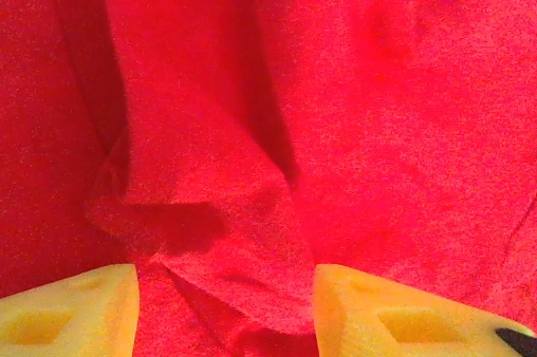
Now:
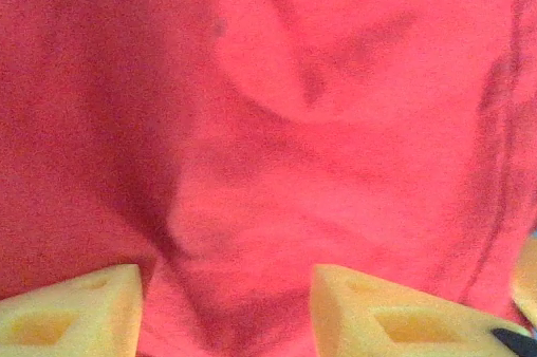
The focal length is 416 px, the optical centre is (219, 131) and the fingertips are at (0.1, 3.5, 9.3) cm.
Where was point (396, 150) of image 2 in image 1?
[471, 99]
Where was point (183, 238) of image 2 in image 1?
[293, 168]
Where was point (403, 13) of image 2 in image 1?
out of view
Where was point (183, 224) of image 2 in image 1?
[295, 154]
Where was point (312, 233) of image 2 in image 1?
[395, 174]
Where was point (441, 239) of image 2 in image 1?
[500, 191]
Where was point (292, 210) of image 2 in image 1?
[381, 150]
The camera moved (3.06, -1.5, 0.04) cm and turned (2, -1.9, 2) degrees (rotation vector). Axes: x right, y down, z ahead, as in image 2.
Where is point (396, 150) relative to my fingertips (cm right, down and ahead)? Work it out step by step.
In image 1: (471, 99)
Lens distortion: small
Without the rotation = (471, 99) rotated by (-2, 1.9, -2) degrees = (489, 104)
Shift in x = 489 − 396 = 93 px
Pixels from centre = 489 − 219 = 270 px
Depth = (focal length × move right − pixels from centre × move ahead) ÷ shift = (416 × 3.06 − 270 × 0.04) ÷ 93 = (1272.96 − 10.8) ÷ 93 = 1262.16 ÷ 93 = 13.6 cm
Right of the camera = (x − centre x) × depth ÷ focal length = (396 − 219) × 13.6 ÷ 416 = 5.8 cm
Down from the camera = (y − centre y) × depth ÷ focal length = (150 − 131) × 13.6 ÷ 416 = 0.6 cm
From the fingertips = (right, down, depth) − fingertips = (5.8, 0.6, 13.6) − (0.1, 3.5, 9.3) = (5.7, -2.9, 4.3) cm
Between the fingers? no
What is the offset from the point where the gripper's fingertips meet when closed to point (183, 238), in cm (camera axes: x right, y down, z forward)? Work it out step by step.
In image 1: (293, 168)
Lens distortion: small
Without the rotation = (293, 168) rotated by (-2, 1.9, -2) degrees = (309, 180)
Shift in x = 309 − 183 = 126 px
Pixels from centre = 309 − 219 = 90 px
Depth = (focal length × move right − pixels from centre × move ahead) ÷ shift = (416 × 3.06 − 90 × 0.04) ÷ 126 = (1272.96 − 3.6) ÷ 126 = 1269.36 ÷ 126 = 10.1 cm
Right of the camera = (x − centre x) × depth ÷ focal length = (183 − 219) × 10.1 ÷ 416 = -0.9 cm
Down from the camera = (y − centre y) × depth ÷ focal length = (238 − 131) × 10.1 ÷ 416 = 2.6 cm
From the fingertips = (right, down, depth) − fingertips = (-0.9, 2.6, 10.1) − (0.1, 3.5, 9.3) = (-1.0, -0.9, 0.8) cm
Between the fingers? maybe
